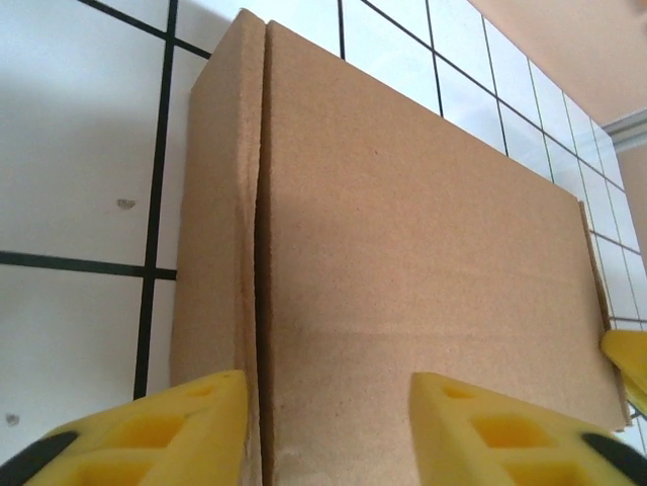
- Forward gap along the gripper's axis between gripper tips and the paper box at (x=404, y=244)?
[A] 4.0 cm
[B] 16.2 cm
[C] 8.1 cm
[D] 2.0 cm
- [C]
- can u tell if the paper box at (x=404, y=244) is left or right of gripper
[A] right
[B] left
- [A]
